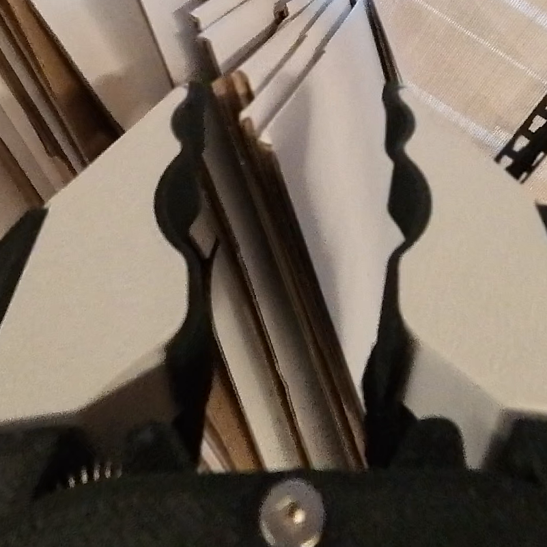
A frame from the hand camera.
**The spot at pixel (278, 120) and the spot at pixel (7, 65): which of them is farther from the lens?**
spot at pixel (7, 65)

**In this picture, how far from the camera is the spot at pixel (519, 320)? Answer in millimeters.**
75

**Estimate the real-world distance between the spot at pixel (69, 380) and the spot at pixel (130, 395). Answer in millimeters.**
7

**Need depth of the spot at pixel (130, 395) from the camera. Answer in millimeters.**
73

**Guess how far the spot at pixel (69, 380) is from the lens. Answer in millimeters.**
72

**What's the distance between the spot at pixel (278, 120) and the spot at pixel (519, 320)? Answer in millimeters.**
88

